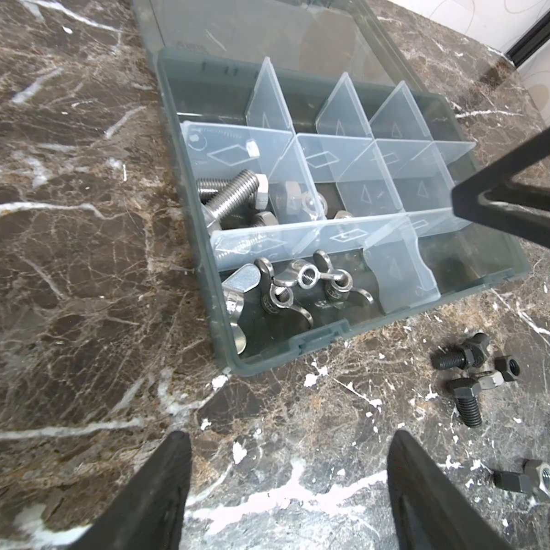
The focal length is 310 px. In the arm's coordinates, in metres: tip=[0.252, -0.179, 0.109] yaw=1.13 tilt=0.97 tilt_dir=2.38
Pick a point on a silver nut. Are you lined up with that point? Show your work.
Silver nut: pixel (543, 476)
Going straight down, the gripper lands at: (215, 438)
Error right in the image ~ 0.284 m
Error up in the image ~ -0.032 m
Image right, in the arm's axes = (cos(yaw), sin(yaw)) = (cos(1.13), sin(1.13)) = (0.427, 0.904)
Image up, in the arm's axes = (-sin(yaw), cos(yaw)) = (-0.904, 0.427)
Move = error right * image right + error up * image up = 0.284 * (0.427, 0.904) + (-0.032) * (-0.904, 0.427) = (0.150, 0.243) m
Target = tip + move = (0.252, -0.179) + (0.150, 0.243) = (0.402, 0.064) m
Length of the move = sqrt(0.150**2 + 0.243**2) = 0.286 m
Lined up (within 0.02 m)? 0.286 >= 0.02, so no
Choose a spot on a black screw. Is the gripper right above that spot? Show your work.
Black screw: pixel (467, 356)
Going straight down, the gripper lands at: (215, 438)
Error right in the image ~ 0.205 m
Error up in the image ~ 0.056 m
Image right, in the arm's axes = (cos(yaw), sin(yaw)) = (cos(1.13), sin(1.13)) = (0.427, 0.904)
Image up, in the arm's axes = (-sin(yaw), cos(yaw)) = (-0.904, 0.427)
Move = error right * image right + error up * image up = 0.205 * (0.427, 0.904) + 0.056 * (-0.904, 0.427) = (0.037, 0.209) m
Target = tip + move = (0.252, -0.179) + (0.037, 0.209) = (0.289, 0.030) m
Length of the move = sqrt(0.037**2 + 0.209**2) = 0.212 m
Lined up (within 0.02 m)? 0.212 >= 0.02, so no
